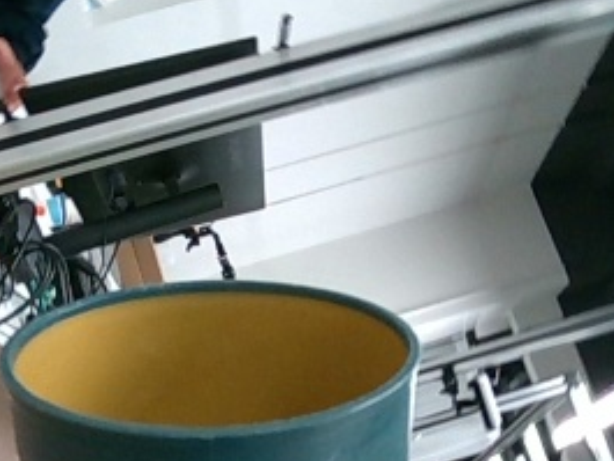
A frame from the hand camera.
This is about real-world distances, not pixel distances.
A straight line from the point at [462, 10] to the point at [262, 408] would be sixty-one centimetres long.
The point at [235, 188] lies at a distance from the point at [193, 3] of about one hundred ninety-four centimetres.
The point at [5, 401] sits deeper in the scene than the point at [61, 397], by eighty-six centimetres.
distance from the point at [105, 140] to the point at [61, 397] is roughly fifty-five centimetres
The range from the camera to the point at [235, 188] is one hundred fifty-five centimetres.
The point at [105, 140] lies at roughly sixty-nine centimetres from the camera.
